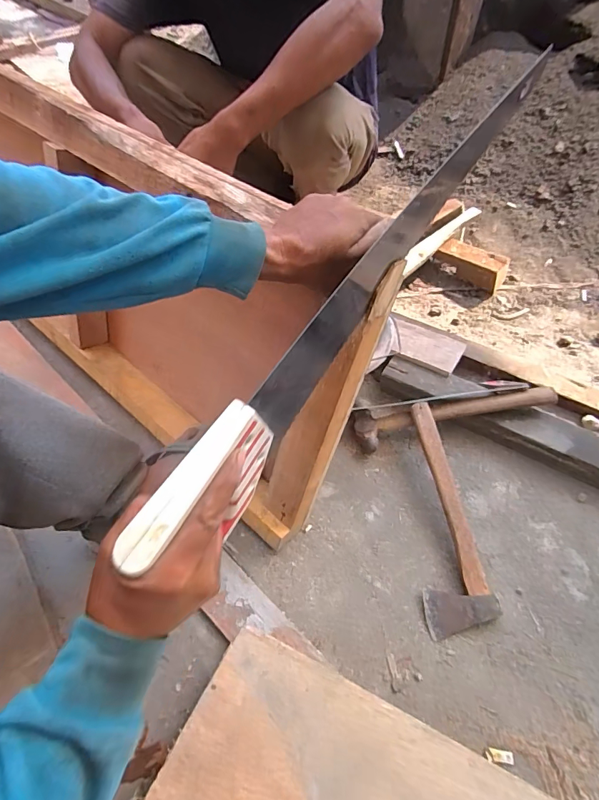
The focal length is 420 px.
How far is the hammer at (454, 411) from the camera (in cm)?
72.9
